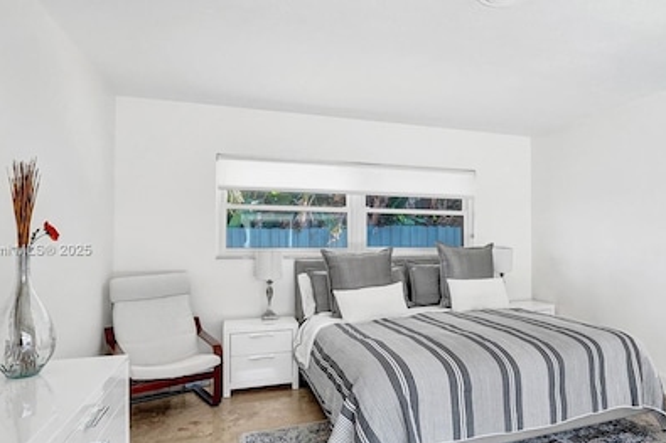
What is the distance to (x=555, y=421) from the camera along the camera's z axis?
240 centimetres

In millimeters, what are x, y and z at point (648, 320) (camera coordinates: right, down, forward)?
(2722, 853, 3523)

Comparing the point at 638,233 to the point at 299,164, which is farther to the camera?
the point at 299,164

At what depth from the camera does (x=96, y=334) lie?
147 inches

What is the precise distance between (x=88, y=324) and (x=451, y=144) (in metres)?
3.73

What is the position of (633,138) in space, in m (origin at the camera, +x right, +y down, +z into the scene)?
(2.69, -0.75, 3.77)

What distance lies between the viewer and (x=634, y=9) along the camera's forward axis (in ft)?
7.50

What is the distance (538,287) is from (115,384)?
447 centimetres

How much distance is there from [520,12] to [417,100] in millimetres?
1648

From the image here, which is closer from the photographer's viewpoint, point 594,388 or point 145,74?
point 594,388

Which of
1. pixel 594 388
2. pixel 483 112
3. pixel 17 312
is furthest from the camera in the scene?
pixel 483 112

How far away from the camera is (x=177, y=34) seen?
10.1ft

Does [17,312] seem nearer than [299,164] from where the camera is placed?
Yes

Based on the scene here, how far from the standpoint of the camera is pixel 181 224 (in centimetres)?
448

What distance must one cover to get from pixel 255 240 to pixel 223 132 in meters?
1.04

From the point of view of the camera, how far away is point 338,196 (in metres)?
4.80

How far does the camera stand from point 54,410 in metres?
1.58

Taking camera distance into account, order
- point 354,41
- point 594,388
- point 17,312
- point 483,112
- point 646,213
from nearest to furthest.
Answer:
point 17,312, point 594,388, point 354,41, point 646,213, point 483,112

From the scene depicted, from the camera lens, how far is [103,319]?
3.94 metres

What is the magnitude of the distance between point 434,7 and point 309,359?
2486 mm

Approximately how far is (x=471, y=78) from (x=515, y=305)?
2.38 meters

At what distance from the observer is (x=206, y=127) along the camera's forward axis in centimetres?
456

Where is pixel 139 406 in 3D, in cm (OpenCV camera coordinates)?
(-145, 145, 382)
